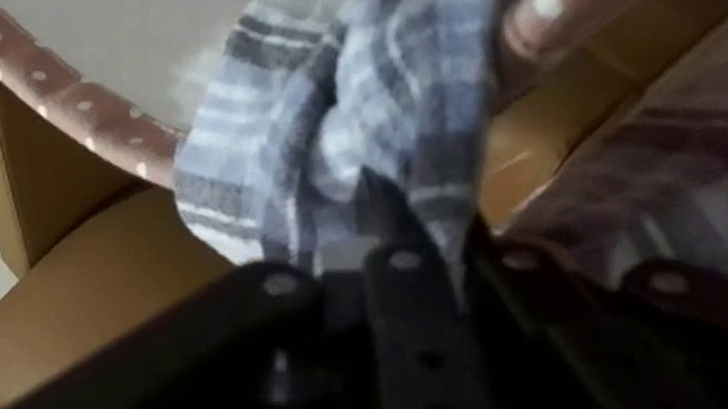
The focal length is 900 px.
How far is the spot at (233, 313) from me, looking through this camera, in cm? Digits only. 11.4
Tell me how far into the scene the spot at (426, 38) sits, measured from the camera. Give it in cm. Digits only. 15.5
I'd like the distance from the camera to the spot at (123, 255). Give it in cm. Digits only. 131.1
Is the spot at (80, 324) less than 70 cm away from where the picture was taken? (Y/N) N.
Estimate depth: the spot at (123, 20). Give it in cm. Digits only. 30.8
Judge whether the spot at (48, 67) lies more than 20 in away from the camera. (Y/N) N.
